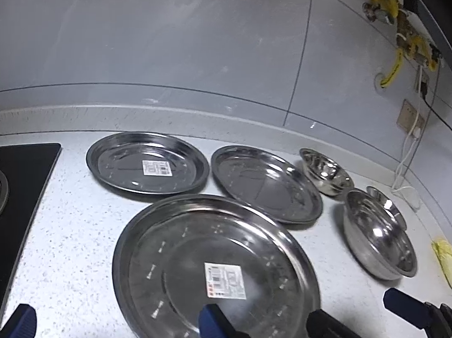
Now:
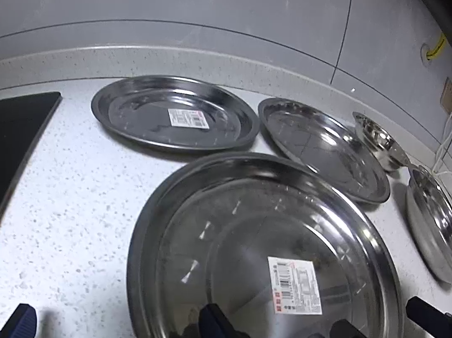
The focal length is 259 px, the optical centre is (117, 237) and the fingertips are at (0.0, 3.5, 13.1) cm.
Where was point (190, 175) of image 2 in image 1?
[152, 212]
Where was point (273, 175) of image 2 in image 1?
[214, 209]
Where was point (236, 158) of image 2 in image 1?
[185, 199]
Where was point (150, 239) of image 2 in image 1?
[125, 251]
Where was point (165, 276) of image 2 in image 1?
[135, 274]
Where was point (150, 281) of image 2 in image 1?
[125, 277]
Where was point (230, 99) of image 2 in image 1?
[190, 150]
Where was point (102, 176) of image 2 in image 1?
[94, 212]
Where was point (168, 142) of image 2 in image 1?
[140, 189]
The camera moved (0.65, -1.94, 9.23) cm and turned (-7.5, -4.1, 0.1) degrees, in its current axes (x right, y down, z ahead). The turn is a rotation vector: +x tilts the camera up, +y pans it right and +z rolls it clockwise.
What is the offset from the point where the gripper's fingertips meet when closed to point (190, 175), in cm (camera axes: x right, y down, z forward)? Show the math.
Same point in image 1: (152, 212)
Lens distortion: too large to triangulate
Estimated depth: about 16.1 cm
Right of the camera: about 4.8 cm
Down from the camera: about -4.1 cm
From the fingertips = (right, down, depth) - fingertips = (4.8, -4.1, 16.1) - (0.0, 3.5, 13.1) = (4.8, -7.6, 3.0) cm
Would closing now pinch that exact spot? no
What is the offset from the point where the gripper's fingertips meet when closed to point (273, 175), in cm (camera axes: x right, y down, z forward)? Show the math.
Same point in image 1: (214, 209)
Lens distortion: too large to triangulate
Estimated depth: about 17.2 cm
Right of the camera: about 12.3 cm
Down from the camera: about -4.9 cm
From the fingertips = (right, down, depth) - fingertips = (12.3, -4.9, 17.2) - (0.0, 3.5, 13.1) = (12.3, -8.4, 4.1) cm
Would closing now pinch that exact spot? no
